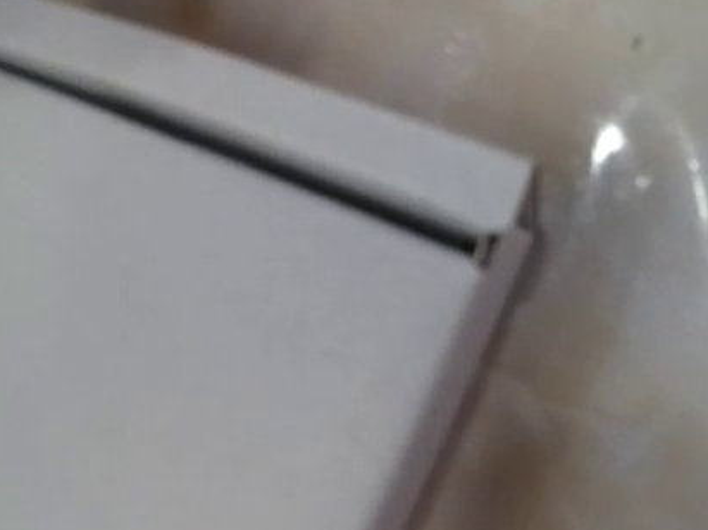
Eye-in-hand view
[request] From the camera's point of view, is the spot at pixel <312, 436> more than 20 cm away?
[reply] No.
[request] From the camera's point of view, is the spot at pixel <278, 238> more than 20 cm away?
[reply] No.
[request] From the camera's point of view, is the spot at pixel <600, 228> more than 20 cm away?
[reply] No.
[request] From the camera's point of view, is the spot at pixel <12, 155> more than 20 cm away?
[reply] No.
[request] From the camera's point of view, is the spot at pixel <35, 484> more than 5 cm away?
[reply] Yes.
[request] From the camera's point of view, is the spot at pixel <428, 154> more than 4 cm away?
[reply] Yes.
